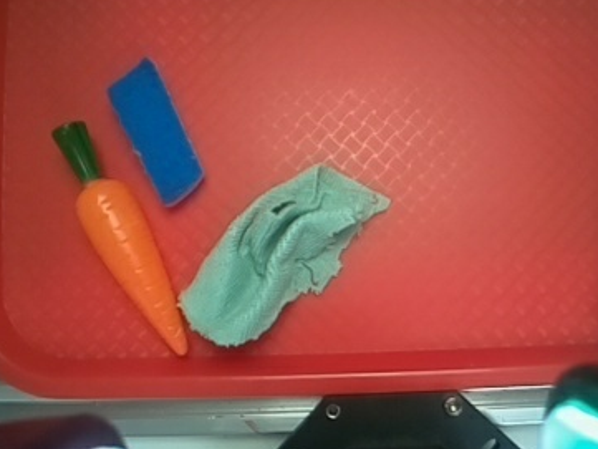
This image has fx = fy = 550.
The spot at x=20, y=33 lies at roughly 321 mm from the camera.
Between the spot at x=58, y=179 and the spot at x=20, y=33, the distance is 89 mm.
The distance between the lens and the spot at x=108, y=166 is 308 mm.
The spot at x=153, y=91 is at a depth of 304 mm.
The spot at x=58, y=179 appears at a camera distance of 310 mm.
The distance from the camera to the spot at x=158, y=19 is 316 mm.
